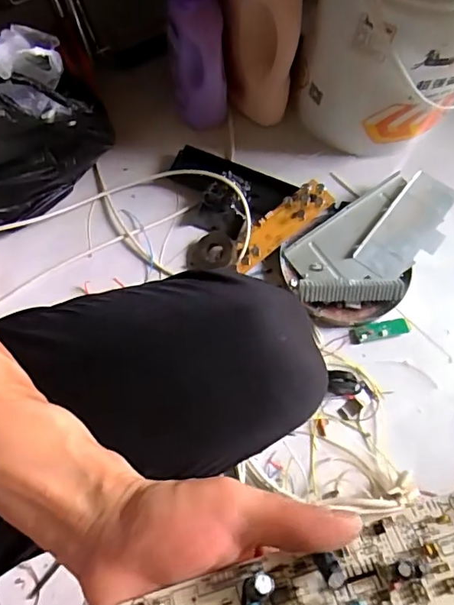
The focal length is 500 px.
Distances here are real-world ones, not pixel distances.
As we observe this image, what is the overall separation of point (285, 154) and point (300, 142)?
0.034 meters

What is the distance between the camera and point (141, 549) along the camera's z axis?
249 millimetres

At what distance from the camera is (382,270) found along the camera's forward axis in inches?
30.98

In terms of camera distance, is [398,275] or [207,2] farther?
[398,275]

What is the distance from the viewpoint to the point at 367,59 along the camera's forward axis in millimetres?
679

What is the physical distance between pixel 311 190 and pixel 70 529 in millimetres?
638

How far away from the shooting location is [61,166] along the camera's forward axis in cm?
75.8

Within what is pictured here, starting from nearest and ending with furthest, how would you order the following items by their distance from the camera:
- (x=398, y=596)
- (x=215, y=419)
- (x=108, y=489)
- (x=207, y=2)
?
(x=398, y=596) < (x=108, y=489) < (x=215, y=419) < (x=207, y=2)

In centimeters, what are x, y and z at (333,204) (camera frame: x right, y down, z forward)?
(17.1, -16.3, 81.0)

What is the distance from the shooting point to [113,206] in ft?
2.667

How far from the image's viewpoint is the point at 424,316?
814mm

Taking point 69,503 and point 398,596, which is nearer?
point 398,596

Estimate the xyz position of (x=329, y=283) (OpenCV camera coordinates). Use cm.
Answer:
(15.7, -3.5, 79.2)

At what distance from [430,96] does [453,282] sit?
0.285m

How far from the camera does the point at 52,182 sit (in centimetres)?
77.2

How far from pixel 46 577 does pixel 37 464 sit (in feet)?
1.591

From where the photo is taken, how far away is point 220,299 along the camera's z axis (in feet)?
1.137

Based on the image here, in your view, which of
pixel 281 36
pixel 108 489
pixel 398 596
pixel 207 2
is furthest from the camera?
pixel 281 36

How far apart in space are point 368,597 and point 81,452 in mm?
157

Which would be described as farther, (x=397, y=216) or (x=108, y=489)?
(x=397, y=216)

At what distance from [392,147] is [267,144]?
220mm

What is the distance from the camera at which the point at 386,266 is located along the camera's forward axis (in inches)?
30.98

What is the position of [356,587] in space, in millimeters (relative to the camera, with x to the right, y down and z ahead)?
(57, 127, 245)
